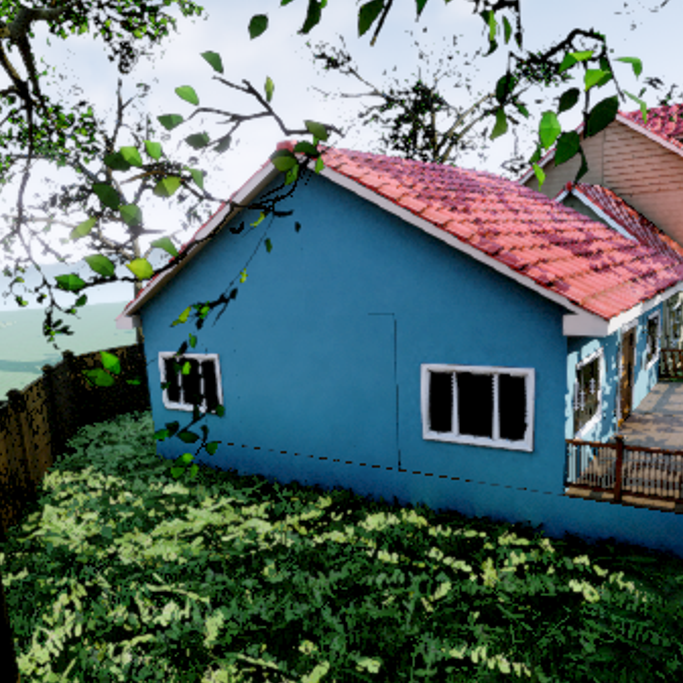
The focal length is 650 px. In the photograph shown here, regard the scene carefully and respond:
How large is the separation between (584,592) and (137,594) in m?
6.39

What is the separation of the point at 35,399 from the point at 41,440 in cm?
102

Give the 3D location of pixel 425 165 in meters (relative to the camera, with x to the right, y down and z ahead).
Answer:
(1.96, -4.16, 16.49)

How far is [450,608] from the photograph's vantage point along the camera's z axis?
865cm

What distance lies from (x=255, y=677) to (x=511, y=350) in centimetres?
652

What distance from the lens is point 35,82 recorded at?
871 cm

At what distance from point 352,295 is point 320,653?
22.1 feet

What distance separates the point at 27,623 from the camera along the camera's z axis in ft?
27.7

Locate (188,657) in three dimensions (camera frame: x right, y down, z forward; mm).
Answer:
(-2023, 4167, 8039)

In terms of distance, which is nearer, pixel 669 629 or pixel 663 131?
pixel 669 629

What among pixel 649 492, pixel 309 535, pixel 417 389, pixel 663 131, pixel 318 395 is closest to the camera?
pixel 649 492

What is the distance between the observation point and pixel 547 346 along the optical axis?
10789 mm

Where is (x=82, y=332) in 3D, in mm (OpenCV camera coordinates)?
(-22673, -670, 55261)

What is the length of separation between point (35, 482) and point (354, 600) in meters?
9.03

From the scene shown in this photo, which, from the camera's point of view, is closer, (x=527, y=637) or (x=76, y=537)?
(x=527, y=637)

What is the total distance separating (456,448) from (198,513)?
5.13m

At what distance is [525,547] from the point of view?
1064 centimetres

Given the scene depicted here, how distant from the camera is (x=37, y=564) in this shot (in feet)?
33.9

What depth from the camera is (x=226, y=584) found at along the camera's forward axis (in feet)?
32.5

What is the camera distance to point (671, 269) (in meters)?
17.3

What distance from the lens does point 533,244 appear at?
40.4 ft

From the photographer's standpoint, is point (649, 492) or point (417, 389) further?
point (417, 389)

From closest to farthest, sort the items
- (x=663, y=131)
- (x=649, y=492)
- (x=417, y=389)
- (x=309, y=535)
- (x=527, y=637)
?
1. (x=527, y=637)
2. (x=649, y=492)
3. (x=309, y=535)
4. (x=417, y=389)
5. (x=663, y=131)
